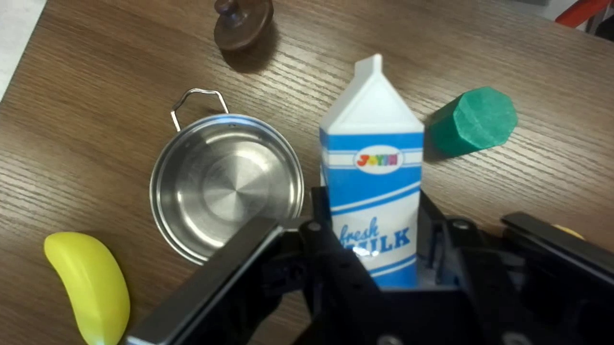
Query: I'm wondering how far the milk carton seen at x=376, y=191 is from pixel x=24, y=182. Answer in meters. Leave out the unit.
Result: 0.267
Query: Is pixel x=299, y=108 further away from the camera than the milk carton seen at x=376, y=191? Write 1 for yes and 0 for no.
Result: 1
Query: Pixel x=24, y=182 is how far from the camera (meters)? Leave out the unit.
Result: 0.264
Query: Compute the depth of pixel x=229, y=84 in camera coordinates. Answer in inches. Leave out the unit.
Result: 10.5
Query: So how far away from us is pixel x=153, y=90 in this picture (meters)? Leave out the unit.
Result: 0.268
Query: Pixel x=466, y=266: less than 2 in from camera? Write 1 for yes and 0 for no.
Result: 0
